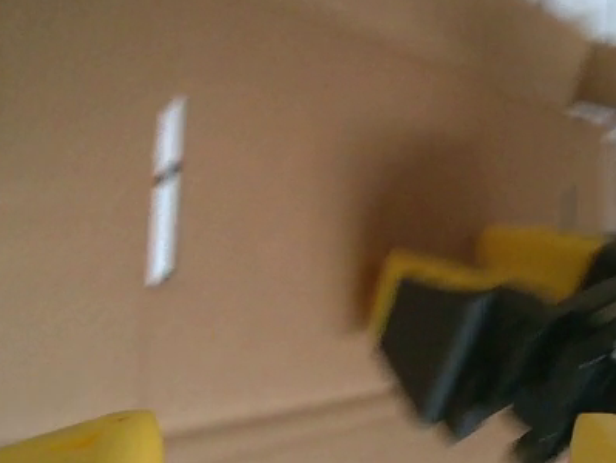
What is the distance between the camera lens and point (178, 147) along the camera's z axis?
0.208 m

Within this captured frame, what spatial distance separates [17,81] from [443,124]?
0.636 feet

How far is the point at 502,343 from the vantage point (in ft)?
0.667

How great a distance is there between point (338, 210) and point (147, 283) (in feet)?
0.289

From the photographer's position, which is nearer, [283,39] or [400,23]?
[283,39]

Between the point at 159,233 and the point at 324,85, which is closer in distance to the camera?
the point at 159,233

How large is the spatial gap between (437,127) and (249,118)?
4.40 inches

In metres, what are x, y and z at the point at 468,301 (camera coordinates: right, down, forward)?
(0.054, 0.023, 0.201)

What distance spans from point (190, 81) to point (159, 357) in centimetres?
9.3

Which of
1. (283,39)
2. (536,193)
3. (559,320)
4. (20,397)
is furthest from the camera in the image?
(536,193)

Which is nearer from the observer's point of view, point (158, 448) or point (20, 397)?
point (158, 448)

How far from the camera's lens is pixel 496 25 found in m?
0.328

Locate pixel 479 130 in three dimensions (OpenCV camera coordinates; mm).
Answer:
(92, -54, 320)

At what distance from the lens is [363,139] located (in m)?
0.264

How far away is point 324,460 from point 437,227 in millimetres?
121

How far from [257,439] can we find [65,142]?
0.126 meters

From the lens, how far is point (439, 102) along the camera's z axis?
0.973 feet

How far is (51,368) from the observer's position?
184 mm

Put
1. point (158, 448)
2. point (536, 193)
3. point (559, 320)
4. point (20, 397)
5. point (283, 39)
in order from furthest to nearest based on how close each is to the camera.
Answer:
point (536, 193) > point (283, 39) > point (559, 320) > point (20, 397) > point (158, 448)

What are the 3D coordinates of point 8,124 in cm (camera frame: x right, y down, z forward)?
(-8.3, -3.0, 17.5)

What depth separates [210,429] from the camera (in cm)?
21.9

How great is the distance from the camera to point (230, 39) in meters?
0.219

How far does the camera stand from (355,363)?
10.43 inches
